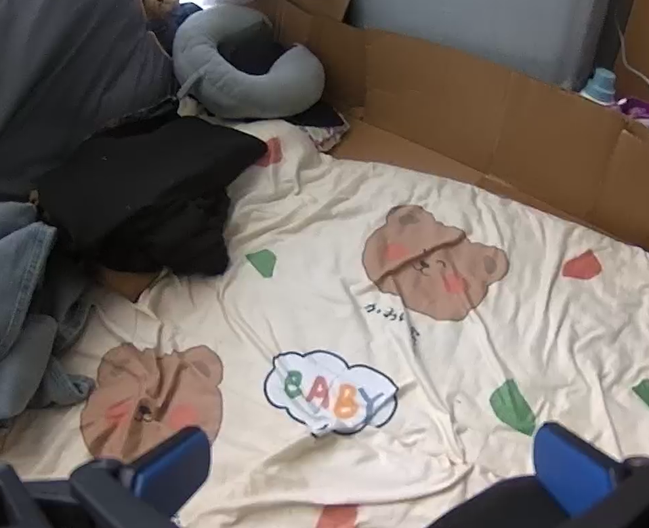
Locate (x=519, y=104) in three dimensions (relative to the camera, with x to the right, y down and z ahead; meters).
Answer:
(0.319, -0.272, 0.757)

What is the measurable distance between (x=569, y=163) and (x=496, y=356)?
37.4 cm

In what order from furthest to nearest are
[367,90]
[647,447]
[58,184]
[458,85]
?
[367,90] > [458,85] > [58,184] > [647,447]

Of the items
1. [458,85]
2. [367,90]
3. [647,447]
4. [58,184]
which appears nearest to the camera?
[647,447]

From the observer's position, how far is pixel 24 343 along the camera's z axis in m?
0.51

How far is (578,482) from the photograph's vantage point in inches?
3.77

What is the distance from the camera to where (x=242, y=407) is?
1.827 feet

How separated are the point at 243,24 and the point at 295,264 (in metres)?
0.49

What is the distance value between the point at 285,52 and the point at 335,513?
776 millimetres

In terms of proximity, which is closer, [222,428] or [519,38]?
[222,428]

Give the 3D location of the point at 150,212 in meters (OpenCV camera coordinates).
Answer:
(-0.227, -0.069, 0.618)

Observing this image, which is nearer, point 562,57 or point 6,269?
point 6,269

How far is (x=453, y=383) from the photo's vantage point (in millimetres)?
573

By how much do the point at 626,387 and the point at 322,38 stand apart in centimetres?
82.0

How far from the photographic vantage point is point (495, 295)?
65.8cm

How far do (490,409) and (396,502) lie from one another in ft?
0.53

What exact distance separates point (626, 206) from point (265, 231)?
0.58 meters

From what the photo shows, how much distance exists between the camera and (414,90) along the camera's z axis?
2.925 ft

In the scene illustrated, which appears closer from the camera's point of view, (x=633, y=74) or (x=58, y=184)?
(x=58, y=184)

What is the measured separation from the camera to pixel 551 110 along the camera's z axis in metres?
0.72

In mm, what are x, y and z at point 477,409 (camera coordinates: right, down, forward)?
(179, 170, 548)

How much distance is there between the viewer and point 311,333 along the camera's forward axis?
627 millimetres

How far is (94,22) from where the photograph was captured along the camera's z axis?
67.6 cm
